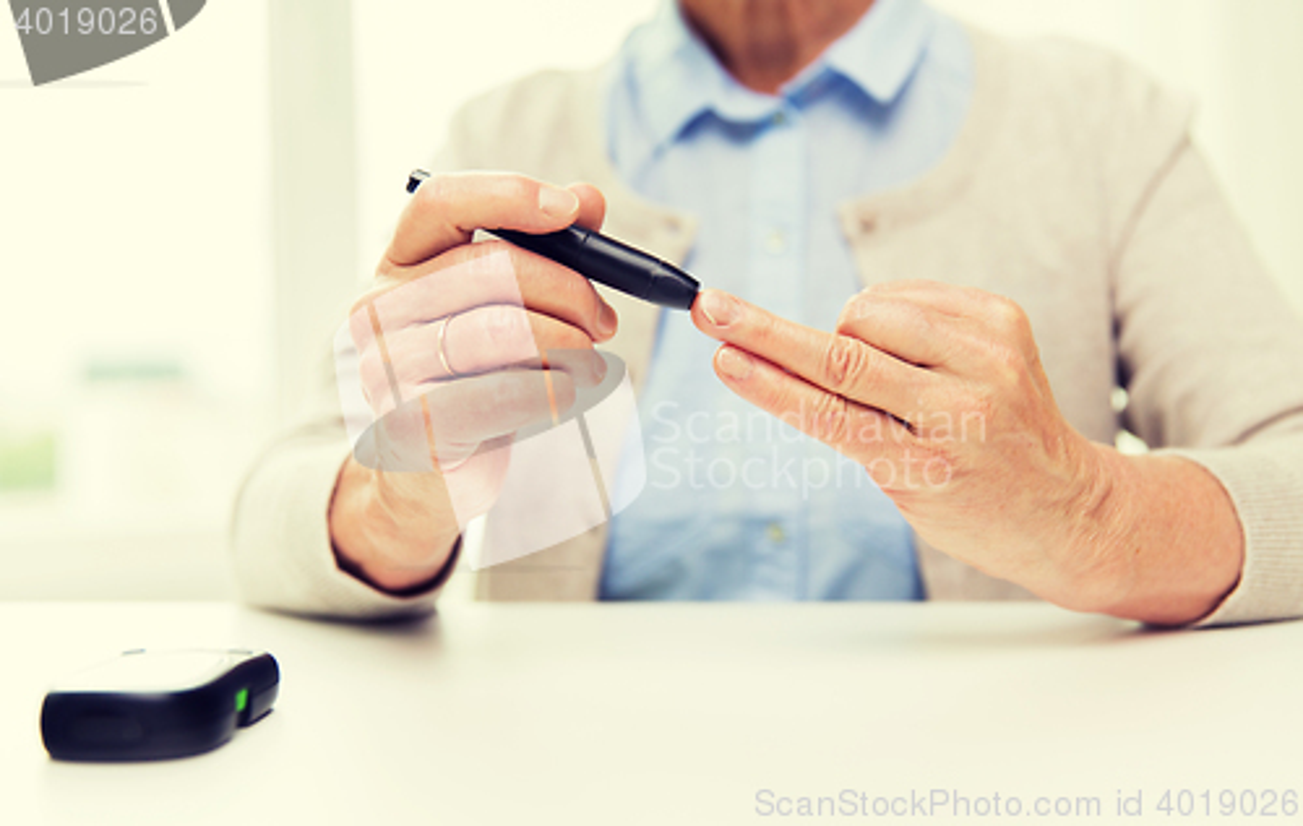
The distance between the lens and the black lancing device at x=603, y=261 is 40 cm.
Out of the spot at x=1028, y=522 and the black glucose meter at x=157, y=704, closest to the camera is the black glucose meter at x=157, y=704.
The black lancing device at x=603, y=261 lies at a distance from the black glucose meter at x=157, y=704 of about 21 cm.
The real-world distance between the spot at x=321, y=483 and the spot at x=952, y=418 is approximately 30 cm.
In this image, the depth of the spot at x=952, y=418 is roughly 40 cm.
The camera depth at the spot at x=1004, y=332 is 41 cm.
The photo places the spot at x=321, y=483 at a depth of 53 cm.
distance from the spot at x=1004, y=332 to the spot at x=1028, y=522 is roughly 8 cm
